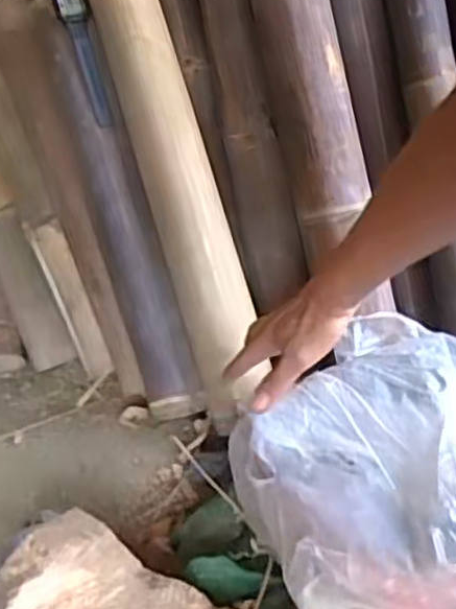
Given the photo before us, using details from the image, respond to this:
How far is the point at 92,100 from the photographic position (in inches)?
33.20

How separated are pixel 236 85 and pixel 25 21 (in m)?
0.266

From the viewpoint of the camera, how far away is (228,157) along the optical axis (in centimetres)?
85.7

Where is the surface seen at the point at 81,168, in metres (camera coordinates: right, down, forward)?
(-0.176, -0.164, 0.884)

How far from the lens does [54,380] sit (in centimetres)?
101.8

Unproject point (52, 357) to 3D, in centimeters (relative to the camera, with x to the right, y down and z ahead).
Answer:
(-24.3, 7.2, 103.4)

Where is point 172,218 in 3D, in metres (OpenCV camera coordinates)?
(-0.063, -0.099, 0.846)

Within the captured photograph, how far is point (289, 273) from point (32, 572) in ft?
1.379

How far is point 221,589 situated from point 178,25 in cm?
61.4

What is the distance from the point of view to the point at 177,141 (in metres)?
0.848

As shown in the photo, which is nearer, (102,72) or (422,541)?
(422,541)

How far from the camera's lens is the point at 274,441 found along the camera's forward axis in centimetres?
63.0

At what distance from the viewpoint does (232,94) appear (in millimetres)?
854

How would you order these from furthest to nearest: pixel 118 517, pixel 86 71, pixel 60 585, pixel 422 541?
pixel 86 71, pixel 118 517, pixel 60 585, pixel 422 541

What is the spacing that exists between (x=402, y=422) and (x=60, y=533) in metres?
0.292

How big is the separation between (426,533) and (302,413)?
162mm

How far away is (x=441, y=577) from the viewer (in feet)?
1.667

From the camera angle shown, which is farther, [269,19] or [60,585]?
[269,19]

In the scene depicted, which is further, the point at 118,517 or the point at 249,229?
the point at 249,229

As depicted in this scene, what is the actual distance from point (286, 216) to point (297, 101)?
12.8 centimetres

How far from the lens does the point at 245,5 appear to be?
0.823 m

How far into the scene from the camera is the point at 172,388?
2.843ft

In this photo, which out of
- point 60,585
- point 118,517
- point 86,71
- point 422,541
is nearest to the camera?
point 422,541
